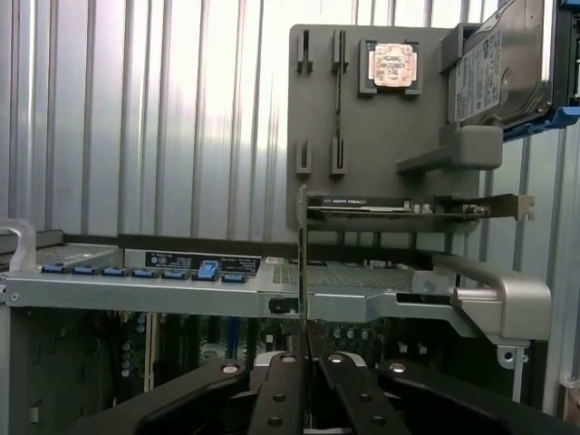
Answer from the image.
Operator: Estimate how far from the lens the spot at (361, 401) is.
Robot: around 0.083 m
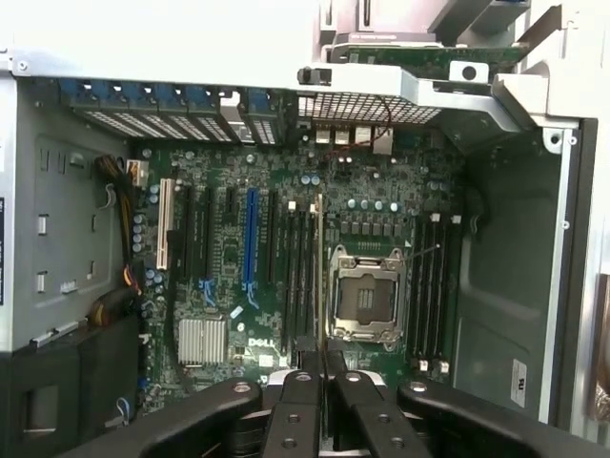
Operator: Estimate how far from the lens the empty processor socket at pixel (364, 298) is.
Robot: around 0.369 m
